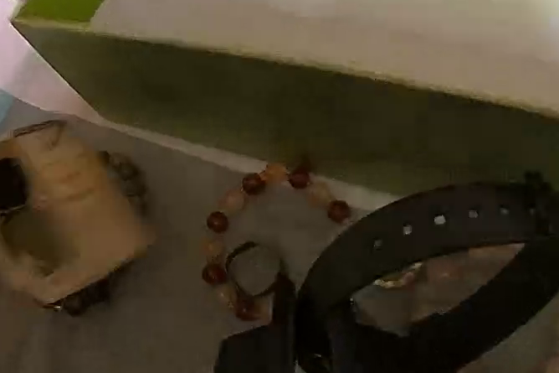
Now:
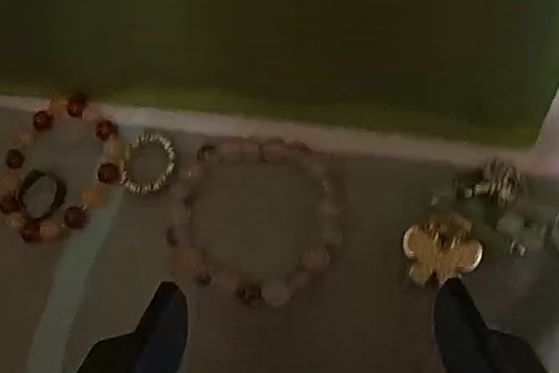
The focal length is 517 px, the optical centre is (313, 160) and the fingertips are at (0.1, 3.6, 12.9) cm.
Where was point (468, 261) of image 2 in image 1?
out of view
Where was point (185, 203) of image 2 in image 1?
[432, 301]
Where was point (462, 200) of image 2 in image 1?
out of view
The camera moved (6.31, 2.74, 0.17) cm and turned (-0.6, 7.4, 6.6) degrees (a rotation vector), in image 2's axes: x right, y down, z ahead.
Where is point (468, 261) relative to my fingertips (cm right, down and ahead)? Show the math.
Same point in image 1: out of view, so can't triangulate
Estimated depth ≈ 13.0 cm
Right of the camera ≈ 4.1 cm
Down from the camera ≈ 2.7 cm
From the fingertips = (right, down, depth) - fingertips = (4.1, 2.7, 13.0) - (0.1, 3.6, 12.9) = (4.0, -0.9, 0.1) cm
Would the fingertips close on that exact spot? maybe
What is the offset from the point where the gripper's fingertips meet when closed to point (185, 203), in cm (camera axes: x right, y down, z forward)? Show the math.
Same point in image 1: (432, 301)
Lens distortion: small
With the camera's turn undone = (432, 301) rotated by (0.6, -7.4, -6.6) degrees = (378, 282)
Parallax in x = 378 - 185 = 193 px
Pixels from centre = 378 - 313 = 65 px
Depth = (focal length · move right - pixels from centre · move ahead) / parallax = (517 · 6.31 - 65 · 0.17) / 193 = (3262.27 - 11.05) / 193 = 3251.22 / 193 = 16.8 cm
Right of the camera = (x - centre x) · depth / focal length = (185 - 313) · 16.8 / 517 = -4.2 cm
Down from the camera = (y - centre y) · depth / focal length = (203 - 160) · 16.8 / 517 = 1.4 cm
From the fingertips = (right, down, depth) - fingertips = (-4.2, 1.4, 16.8) - (0.1, 3.6, 12.9) = (-4.3, -2.2, 3.9) cm
Would the fingertips close on that exact spot? no
